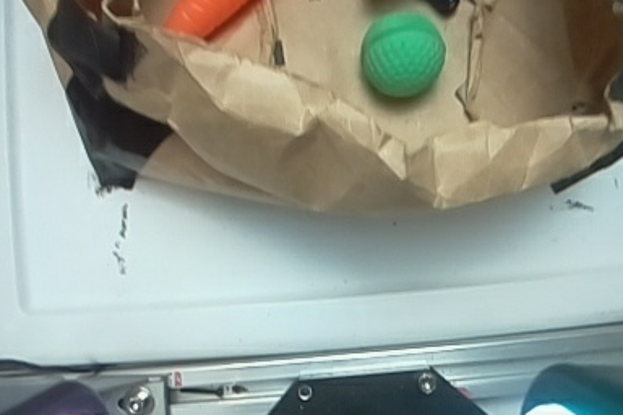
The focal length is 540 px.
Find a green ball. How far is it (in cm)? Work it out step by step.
Location: (403, 55)
Opposite edges: (403, 12), (403, 99)
Span in pixels = 99 - 12 = 87 px
Real span ≈ 4.0 cm
Depth = focal length × real span / span in pixels = 540 × 4.0 / 87 = 24.8 cm
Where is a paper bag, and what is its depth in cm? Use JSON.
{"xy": [294, 136], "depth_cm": 16.8}
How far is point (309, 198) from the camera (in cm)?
18.7
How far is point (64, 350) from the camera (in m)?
0.27
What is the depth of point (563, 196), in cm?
26.5
